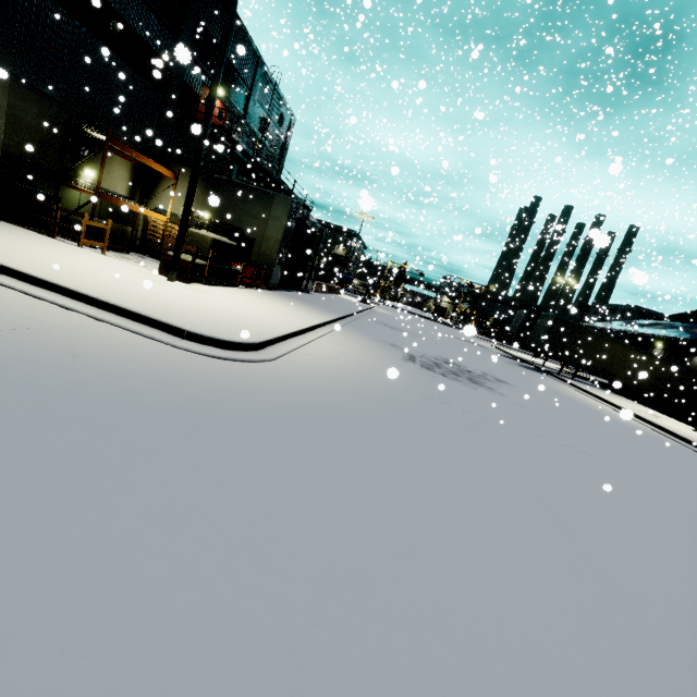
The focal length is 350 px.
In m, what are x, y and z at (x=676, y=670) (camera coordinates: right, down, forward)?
(2.45, 2.41, 2.61)

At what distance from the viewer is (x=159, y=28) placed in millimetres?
16750

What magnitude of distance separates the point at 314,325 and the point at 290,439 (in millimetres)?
7996

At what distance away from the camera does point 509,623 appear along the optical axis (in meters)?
2.52

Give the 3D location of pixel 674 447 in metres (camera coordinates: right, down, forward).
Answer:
(12.01, 3.63, 12.83)

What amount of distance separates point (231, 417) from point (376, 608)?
265 cm

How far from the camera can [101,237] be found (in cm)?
1664

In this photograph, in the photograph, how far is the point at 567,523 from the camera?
432cm

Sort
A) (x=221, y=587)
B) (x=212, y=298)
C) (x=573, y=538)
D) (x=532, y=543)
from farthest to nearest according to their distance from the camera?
(x=212, y=298) → (x=573, y=538) → (x=532, y=543) → (x=221, y=587)

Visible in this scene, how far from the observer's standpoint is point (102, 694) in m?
1.49

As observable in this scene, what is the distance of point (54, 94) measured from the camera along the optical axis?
1343 cm

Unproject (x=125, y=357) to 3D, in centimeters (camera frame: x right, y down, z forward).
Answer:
(-315, 13, 492)

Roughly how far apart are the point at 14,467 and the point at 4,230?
1227 centimetres

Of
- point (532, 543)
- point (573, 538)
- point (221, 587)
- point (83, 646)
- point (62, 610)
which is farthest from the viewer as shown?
point (573, 538)

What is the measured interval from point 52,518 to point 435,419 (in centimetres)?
577

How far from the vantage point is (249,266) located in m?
15.8

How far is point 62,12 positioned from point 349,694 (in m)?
20.7

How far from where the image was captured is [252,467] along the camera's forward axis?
11.0 ft

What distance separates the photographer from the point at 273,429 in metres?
4.24

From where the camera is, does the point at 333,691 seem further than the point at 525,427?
No

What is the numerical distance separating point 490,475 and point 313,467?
2784 millimetres

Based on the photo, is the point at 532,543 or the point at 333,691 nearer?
the point at 333,691

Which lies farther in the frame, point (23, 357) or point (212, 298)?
point (212, 298)
